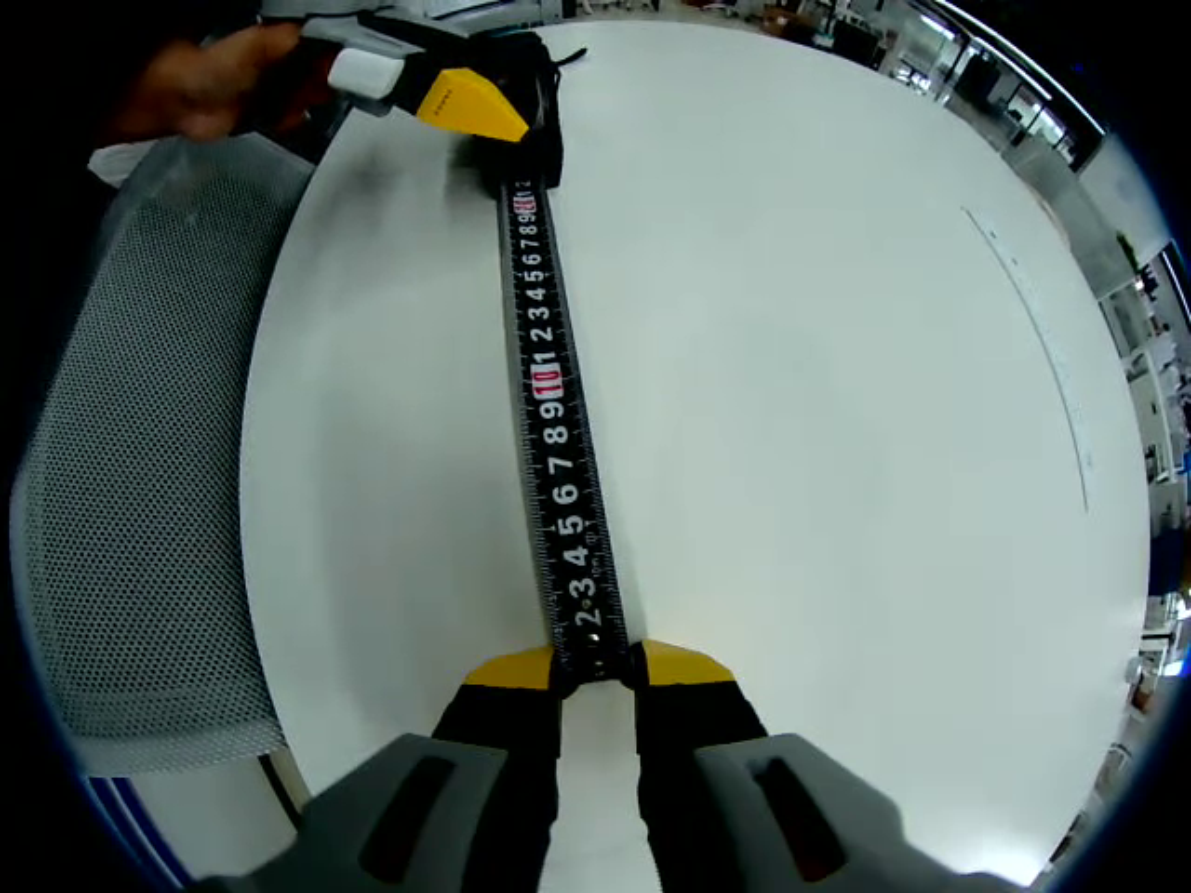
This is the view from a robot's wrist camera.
the black tape measure width = 2 cm
the black tape measure distance from viewpoint = 12 cm
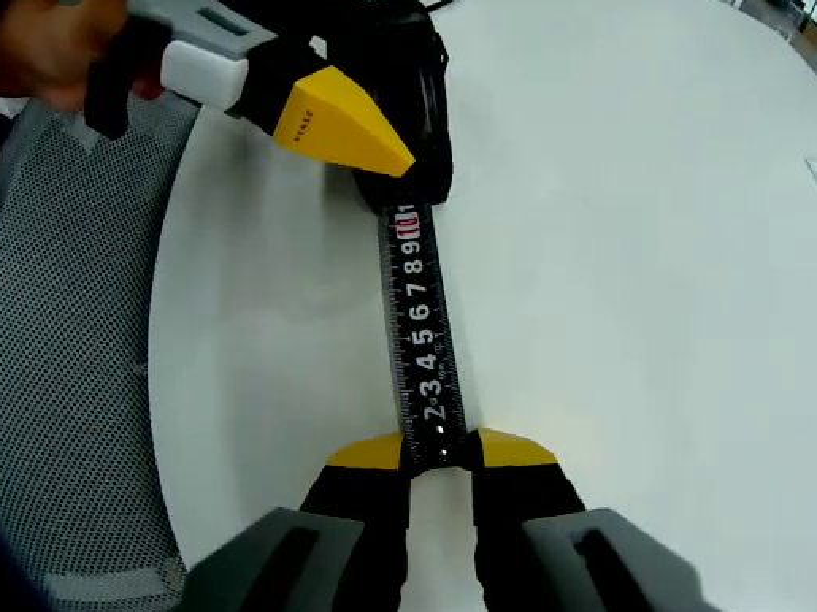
the tape measure width = 2 cm
the tape measure distance from viewpoint = 12 cm
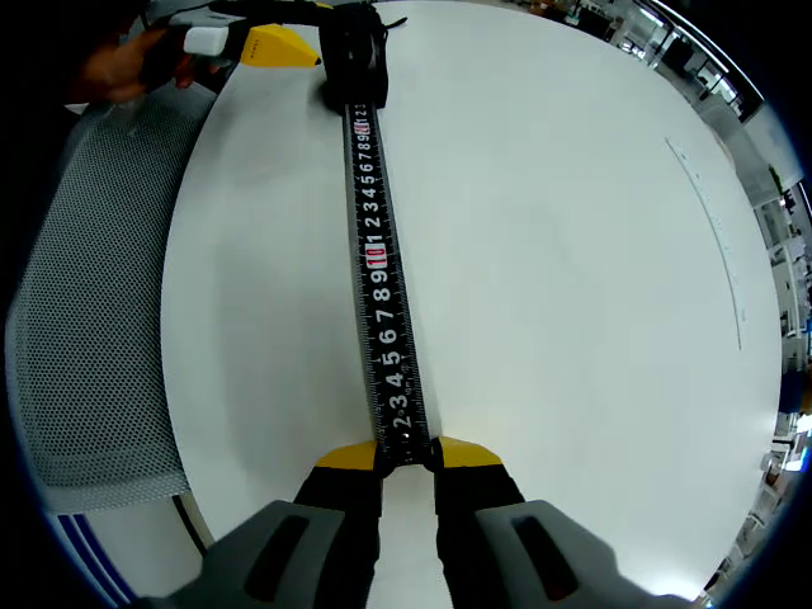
the black tape measure distance from viewpoint = 12 cm
